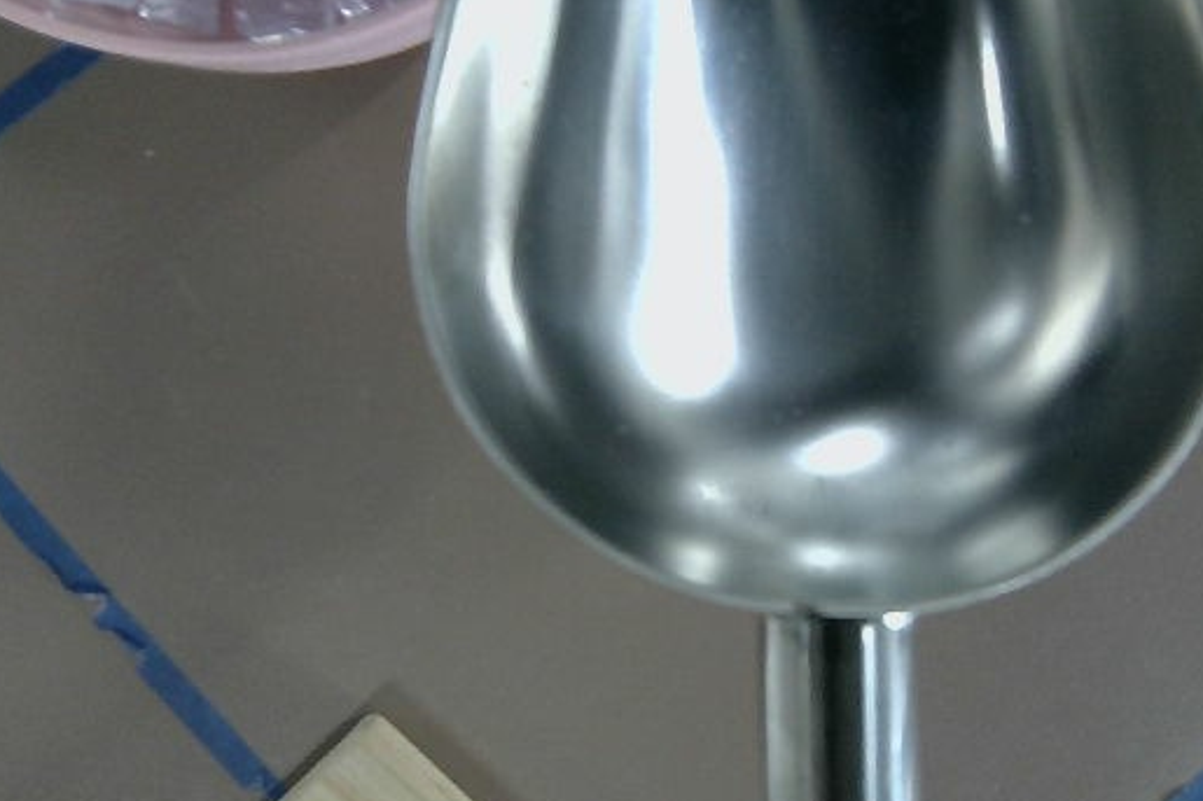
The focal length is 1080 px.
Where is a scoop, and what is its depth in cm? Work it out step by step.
Pixel: (830, 239)
Edges: (475, 425), (1201, 425)
Apparent size = 1201 - 475 = 726 px
Actual size ≈ 8.8 cm
Distance from the camera = focal length · actual size / apparent size = 1080 · 8.8 / 726 = 13.1 cm
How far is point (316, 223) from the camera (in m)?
0.323
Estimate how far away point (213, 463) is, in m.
0.325
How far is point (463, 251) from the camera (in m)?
0.129
